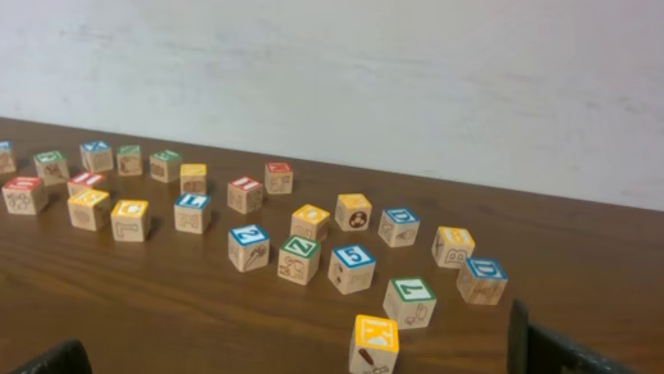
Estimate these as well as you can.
Need to move the gripper away from the plain yellow-faced cube at pixel [453, 245] — which way sideways should it go?
left
Hey, the gripper's getting a bit close to the yellow block at pixel [376, 329] — which way should it scoot sideways to line up?
right
Would the fingertips undershoot the level of the yellow block at pixel [376, 329] were the gripper moved 300 millimeters forward along its axis? Reply YES or NO.
NO
Moving forward 100 millimeters, would the gripper's fingertips go farther than the plain yellow-faced cube at pixel [453, 245]? Reply YES or NO.
NO
Considering only the image's vertical axis, to reach the yellow block at pixel [376, 329], which way does the plain yellow-faced cube at pixel [453, 245] need to move?
down
